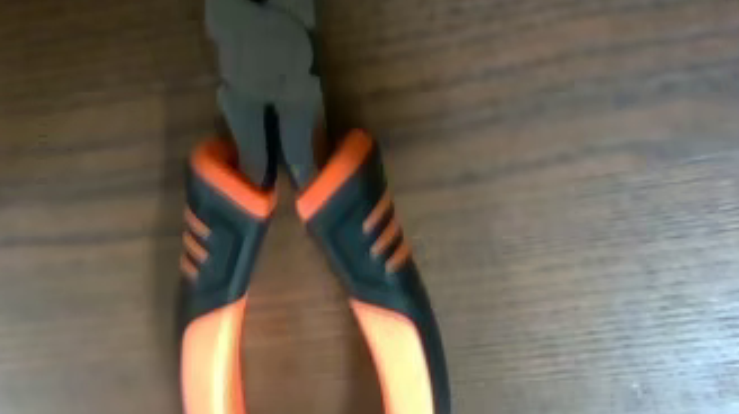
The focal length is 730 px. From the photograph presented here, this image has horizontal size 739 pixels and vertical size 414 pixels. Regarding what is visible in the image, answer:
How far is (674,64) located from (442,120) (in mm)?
41

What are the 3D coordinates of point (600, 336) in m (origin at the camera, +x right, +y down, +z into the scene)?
(0.045, 0.026, 0.150)

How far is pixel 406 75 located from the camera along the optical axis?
136 millimetres

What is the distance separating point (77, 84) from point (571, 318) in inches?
4.23

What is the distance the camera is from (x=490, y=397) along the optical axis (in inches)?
6.12

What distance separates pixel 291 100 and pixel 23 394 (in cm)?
9.7

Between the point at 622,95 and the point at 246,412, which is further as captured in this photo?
the point at 246,412

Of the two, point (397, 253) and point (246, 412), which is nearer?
point (397, 253)

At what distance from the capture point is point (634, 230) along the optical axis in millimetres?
144

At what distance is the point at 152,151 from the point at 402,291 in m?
0.056

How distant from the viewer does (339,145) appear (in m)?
0.130

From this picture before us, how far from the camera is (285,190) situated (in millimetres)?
143

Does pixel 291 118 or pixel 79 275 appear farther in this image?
pixel 79 275

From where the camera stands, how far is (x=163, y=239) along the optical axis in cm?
14.7

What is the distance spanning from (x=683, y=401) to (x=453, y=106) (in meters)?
0.076

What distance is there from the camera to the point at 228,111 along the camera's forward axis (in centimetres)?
12.7

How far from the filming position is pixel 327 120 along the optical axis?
0.455 feet

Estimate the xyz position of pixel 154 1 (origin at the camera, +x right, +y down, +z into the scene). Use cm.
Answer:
(-4.0, -3.9, 13.3)

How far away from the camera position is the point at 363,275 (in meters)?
0.130

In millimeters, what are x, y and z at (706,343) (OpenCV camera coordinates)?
(64, 26, 150)

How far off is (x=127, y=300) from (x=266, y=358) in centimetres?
3.2
